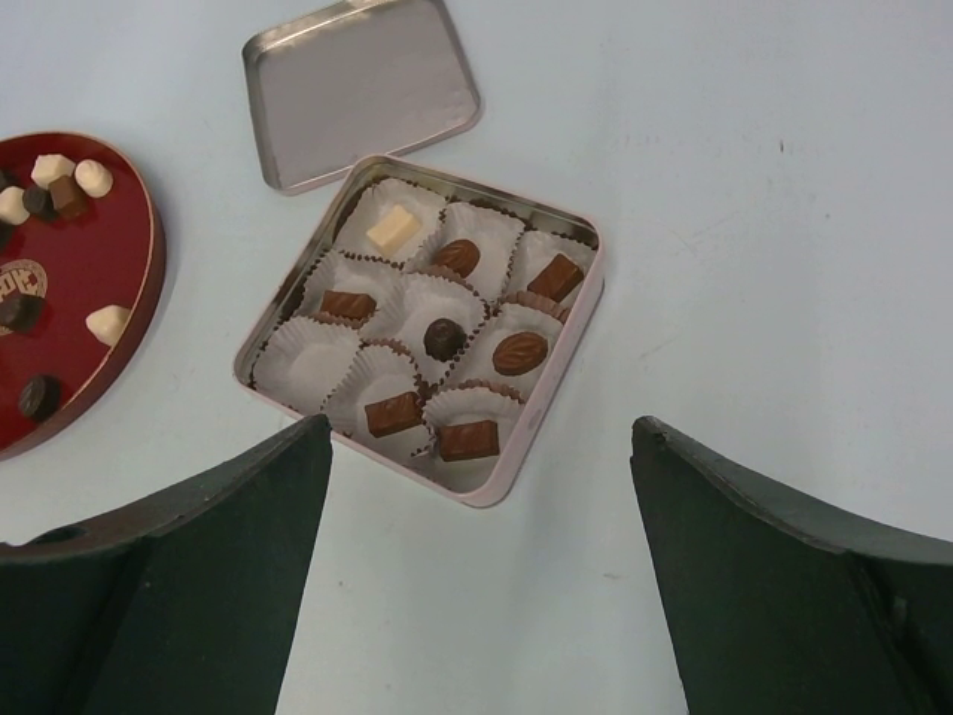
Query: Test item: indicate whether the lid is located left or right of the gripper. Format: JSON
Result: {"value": "left"}
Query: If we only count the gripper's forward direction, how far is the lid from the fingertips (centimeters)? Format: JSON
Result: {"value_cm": 41.6}
